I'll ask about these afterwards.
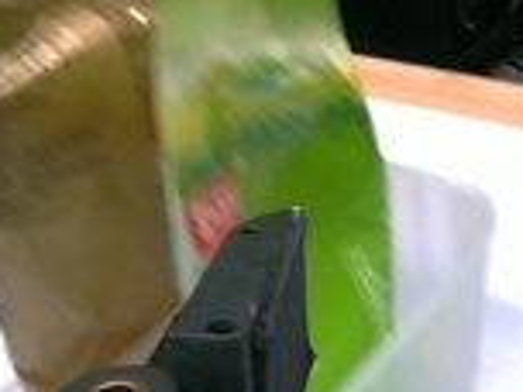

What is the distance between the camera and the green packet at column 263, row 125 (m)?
0.210 m.

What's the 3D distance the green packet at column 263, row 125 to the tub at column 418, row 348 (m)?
0.077 m.

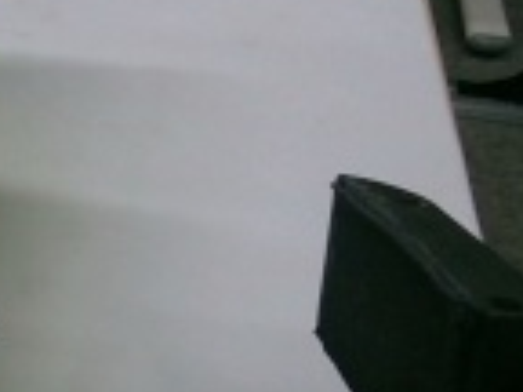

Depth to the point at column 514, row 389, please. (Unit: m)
0.080 m.

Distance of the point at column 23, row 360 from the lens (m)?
0.157 m.

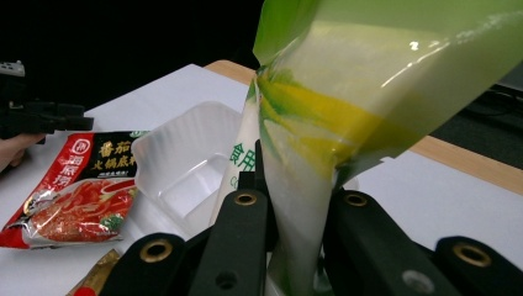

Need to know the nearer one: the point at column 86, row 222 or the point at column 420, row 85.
The point at column 420, row 85.

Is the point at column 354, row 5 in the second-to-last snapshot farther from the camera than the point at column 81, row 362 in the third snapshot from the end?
Yes.

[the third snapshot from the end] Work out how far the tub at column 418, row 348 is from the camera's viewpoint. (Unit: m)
0.209 m.

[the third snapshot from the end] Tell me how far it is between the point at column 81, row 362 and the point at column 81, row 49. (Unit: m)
0.091 m.

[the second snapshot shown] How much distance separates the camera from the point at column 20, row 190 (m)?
0.192 m.

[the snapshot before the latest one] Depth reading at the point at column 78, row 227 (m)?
0.186 m.

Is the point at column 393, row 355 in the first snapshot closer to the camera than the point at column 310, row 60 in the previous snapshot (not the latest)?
Yes.

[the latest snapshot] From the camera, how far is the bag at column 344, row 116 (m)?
0.071 m.

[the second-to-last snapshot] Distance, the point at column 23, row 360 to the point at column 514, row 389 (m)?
0.106 m.

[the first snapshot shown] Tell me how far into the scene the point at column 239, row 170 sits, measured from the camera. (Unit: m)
0.199 m.

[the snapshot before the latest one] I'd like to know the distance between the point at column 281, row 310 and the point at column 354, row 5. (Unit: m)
0.130 m.

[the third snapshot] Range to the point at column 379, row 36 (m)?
0.068 m.

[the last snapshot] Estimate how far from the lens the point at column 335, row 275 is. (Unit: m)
0.072 m.

